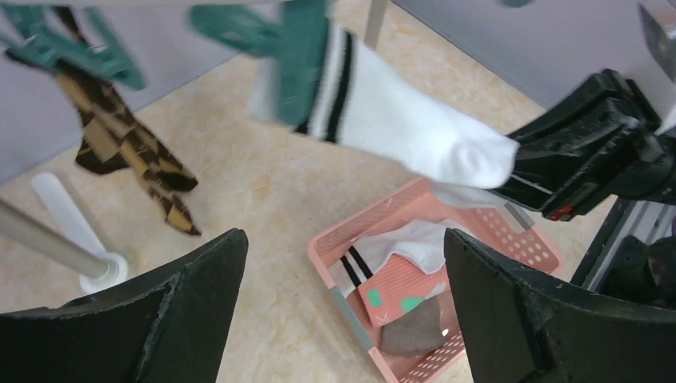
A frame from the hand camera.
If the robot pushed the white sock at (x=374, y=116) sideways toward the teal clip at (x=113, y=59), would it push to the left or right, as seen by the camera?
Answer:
Left.
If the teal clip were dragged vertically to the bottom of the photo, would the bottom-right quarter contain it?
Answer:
No.
